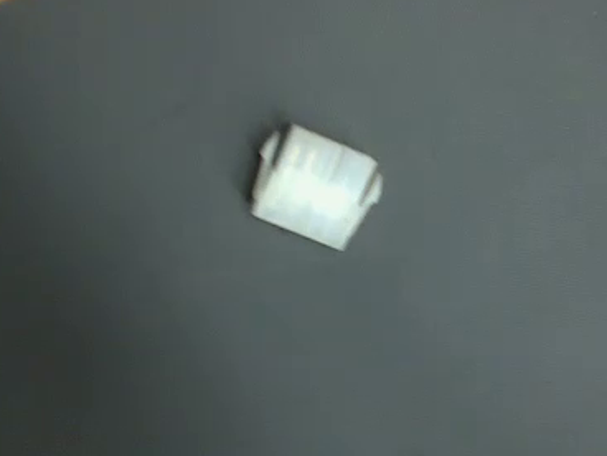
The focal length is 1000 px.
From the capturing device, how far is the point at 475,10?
254 mm

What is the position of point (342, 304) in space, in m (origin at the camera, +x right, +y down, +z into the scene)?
(0.010, 0.020, 0.265)

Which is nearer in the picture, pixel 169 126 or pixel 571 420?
pixel 169 126

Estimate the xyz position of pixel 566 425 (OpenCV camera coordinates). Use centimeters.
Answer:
(7.4, 5.5, 28.0)

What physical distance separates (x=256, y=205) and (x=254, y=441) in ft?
0.217

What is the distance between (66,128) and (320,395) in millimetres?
95

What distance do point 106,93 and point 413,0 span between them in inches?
3.14

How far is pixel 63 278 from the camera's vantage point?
0.256m

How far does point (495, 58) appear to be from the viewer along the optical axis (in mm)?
257

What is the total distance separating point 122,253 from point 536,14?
122 millimetres

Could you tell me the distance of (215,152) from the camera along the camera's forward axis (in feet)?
0.833

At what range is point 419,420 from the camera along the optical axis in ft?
0.900

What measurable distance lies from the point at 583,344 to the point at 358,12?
110 millimetres

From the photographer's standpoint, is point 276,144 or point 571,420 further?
point 571,420

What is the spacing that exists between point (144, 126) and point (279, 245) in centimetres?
4.5

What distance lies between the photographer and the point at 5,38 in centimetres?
24.4

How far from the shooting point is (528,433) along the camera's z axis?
0.915ft

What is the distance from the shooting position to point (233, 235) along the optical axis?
10.18 inches

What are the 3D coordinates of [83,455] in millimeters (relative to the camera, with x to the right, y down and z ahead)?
(-56, 58, 266)

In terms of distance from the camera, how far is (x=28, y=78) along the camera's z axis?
24.6cm
